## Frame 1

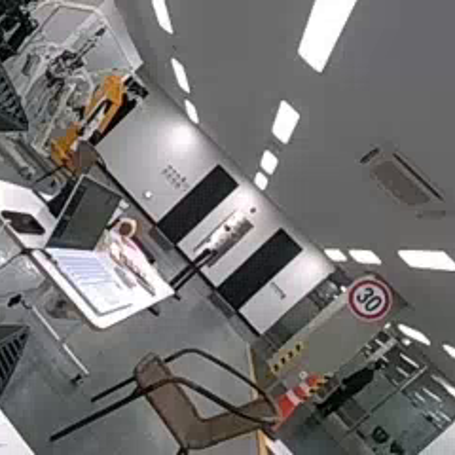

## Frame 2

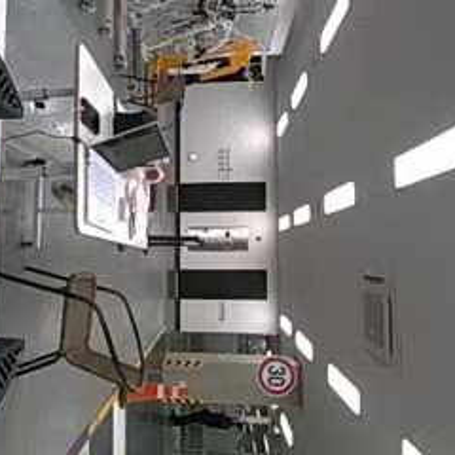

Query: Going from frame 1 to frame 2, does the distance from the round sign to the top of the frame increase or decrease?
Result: increase
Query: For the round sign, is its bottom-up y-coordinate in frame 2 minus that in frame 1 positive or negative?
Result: negative
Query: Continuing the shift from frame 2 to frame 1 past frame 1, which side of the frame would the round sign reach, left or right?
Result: right
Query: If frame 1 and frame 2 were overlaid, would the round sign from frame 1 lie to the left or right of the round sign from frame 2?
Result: right
